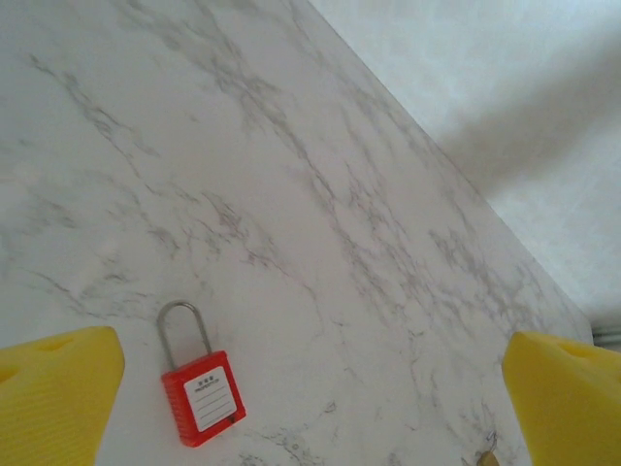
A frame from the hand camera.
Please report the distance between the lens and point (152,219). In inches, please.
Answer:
Around 10.5 in.
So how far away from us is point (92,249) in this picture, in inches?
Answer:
Around 9.3 in.
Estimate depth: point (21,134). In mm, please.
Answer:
Around 231 mm.
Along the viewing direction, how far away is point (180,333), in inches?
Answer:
Around 10.1 in.
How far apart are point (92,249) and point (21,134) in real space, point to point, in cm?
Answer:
Around 8.2 cm.
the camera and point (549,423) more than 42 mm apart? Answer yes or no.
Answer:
Yes.
